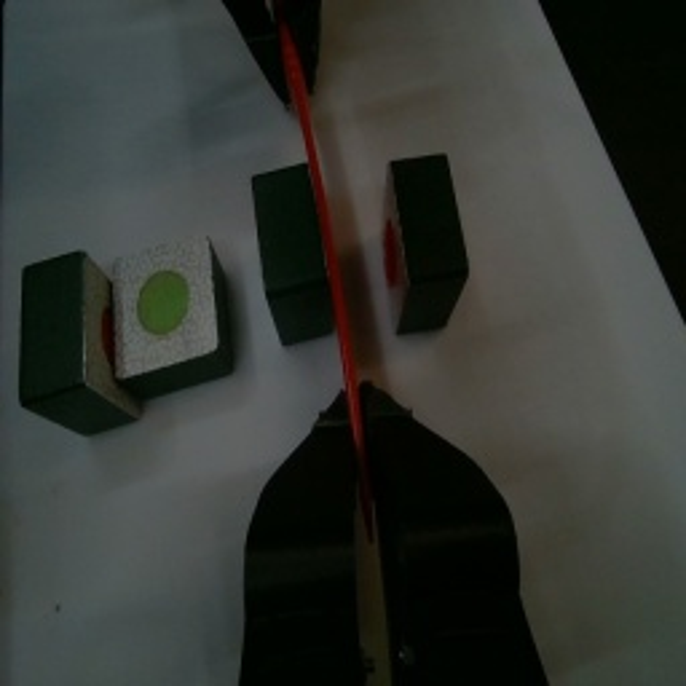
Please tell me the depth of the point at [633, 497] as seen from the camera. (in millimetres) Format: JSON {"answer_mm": 141}
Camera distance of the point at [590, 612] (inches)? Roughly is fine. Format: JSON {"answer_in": 5}
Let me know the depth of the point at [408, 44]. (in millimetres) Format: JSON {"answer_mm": 199}
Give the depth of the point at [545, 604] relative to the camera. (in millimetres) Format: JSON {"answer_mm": 135}
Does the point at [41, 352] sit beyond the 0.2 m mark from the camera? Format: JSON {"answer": false}
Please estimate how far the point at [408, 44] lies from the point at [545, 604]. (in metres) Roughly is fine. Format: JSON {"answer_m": 0.19}
